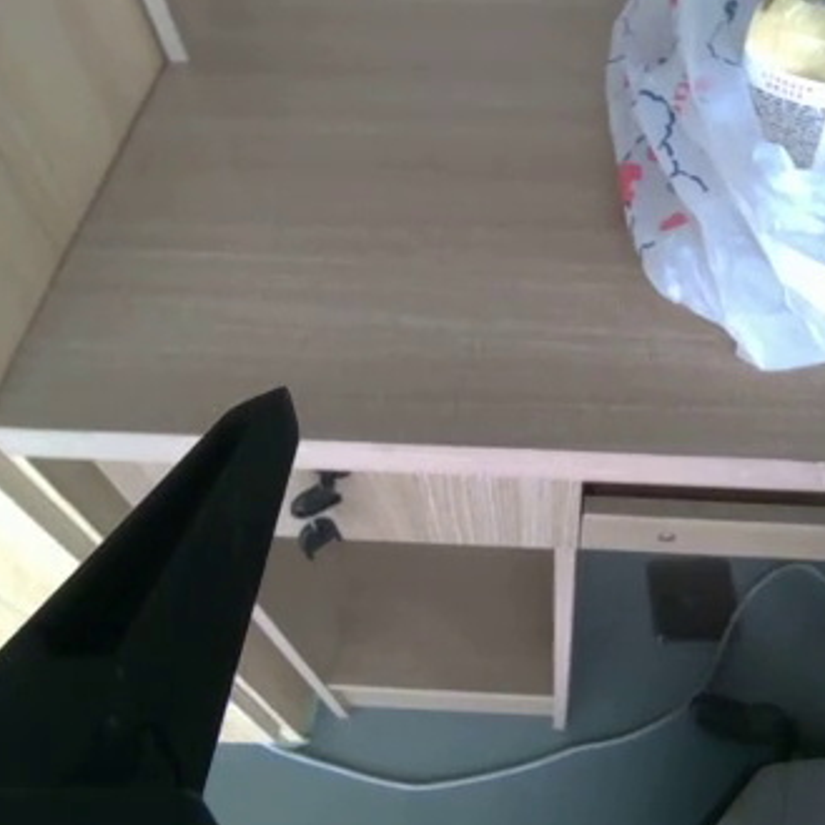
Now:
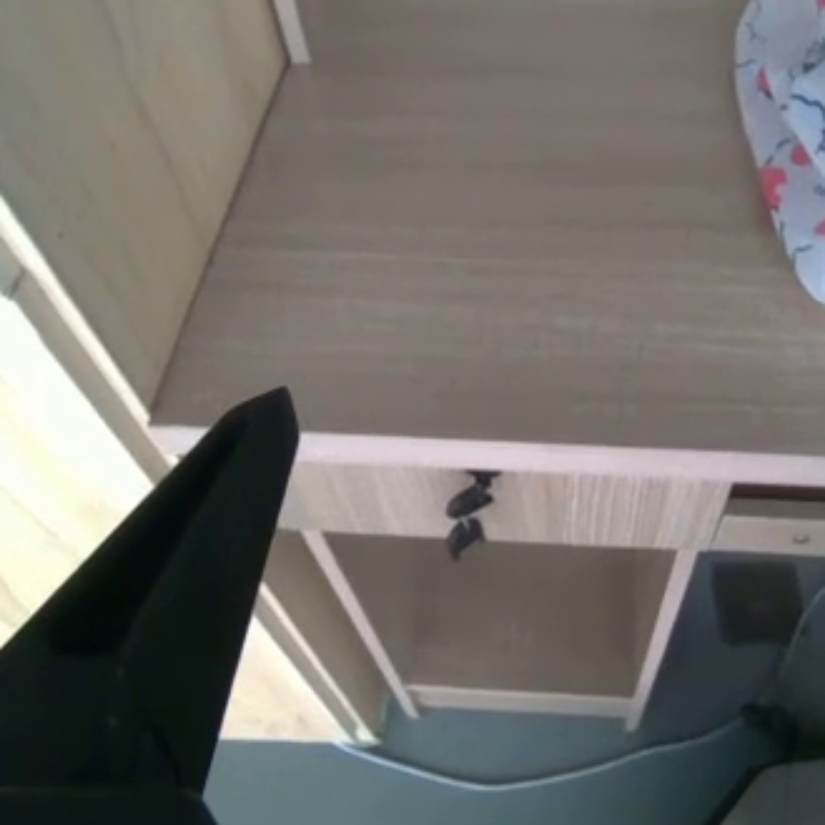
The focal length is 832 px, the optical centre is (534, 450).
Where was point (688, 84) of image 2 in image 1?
[565, 81]
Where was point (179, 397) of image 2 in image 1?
[18, 398]
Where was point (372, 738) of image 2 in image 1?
[299, 738]
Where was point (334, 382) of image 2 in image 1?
[175, 383]
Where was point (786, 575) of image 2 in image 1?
[721, 573]
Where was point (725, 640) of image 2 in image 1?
[658, 637]
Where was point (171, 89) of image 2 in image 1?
[8, 89]
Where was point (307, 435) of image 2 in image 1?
[141, 435]
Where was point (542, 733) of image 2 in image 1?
[472, 732]
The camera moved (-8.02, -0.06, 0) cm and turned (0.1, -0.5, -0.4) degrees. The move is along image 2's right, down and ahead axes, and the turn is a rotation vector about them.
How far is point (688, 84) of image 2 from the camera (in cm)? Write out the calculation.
In image 1: (565, 81)
Lens distortion: small
Corrected for the turn = (565, 81) rotated by (-0.1, 0.5, 0.4) degrees = (575, 83)
Parallax in x = 575 - 688 = -113 px
Pixels from centre = 575 - 534 = 41 px
Depth = (focal length * move right - pixels from centre * move ahead) / parallax = (832 * (-8.02) - 41 * 0) / (-113) = (-6672.64 - 0) / (-113) = -6672.64 / (-113) = 59.0 cm
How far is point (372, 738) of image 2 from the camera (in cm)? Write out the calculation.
In image 1: (299, 738)
Lens distortion: small
Corrected for the turn = (299, 738) rotated by (-0.1, 0.5, 0.4) degrees = (305, 737)
Parallax in x = 305 - 372 = -67 px
Pixels from centre = 305 - 534 = -229 px
Depth = (focal length * move right - pixels from centre * move ahead) / parallax = (832 * (-8.02) - (-229) * 0) / (-67) = (-6672.64 - 0) / (-67) = -6672.64 / (-67) = 99.6 cm
